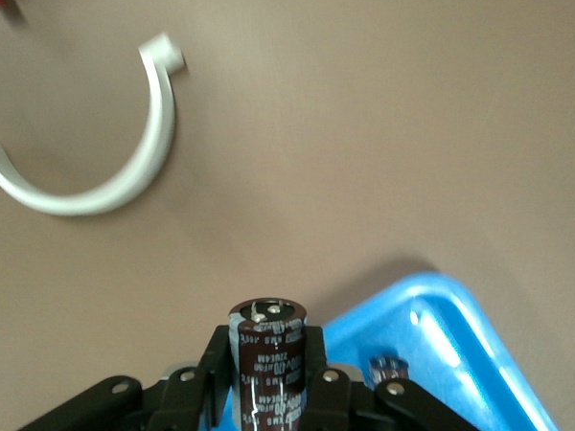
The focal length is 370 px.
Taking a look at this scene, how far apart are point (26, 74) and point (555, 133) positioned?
0.43 metres

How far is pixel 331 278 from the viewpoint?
0.29m

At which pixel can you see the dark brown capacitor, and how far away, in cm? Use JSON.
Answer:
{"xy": [267, 365], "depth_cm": 13.2}

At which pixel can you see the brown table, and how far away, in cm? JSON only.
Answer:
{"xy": [384, 130], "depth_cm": 29.2}

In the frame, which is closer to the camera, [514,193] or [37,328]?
[514,193]

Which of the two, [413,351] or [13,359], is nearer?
[413,351]

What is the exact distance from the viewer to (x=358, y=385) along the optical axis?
12.1 cm

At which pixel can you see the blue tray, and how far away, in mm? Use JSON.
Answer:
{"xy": [462, 330], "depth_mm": 271}

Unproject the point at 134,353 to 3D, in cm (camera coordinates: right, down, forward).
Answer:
(-12.8, 11.6, 31.0)

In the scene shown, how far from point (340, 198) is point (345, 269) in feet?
0.18

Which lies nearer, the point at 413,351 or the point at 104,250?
the point at 413,351

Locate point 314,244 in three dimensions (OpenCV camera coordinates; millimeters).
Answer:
(22, 23, 296)

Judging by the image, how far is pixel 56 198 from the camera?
29.1 cm

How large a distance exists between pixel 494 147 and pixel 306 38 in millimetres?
170

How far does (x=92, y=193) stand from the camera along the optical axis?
313 millimetres

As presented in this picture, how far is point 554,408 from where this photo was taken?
11.02 inches

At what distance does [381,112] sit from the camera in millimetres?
292

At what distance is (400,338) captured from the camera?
0.941 ft

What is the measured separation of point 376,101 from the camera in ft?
0.96

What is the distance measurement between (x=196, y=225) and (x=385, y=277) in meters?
0.16

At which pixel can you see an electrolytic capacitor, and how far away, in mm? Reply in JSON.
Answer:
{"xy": [269, 323], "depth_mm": 133}
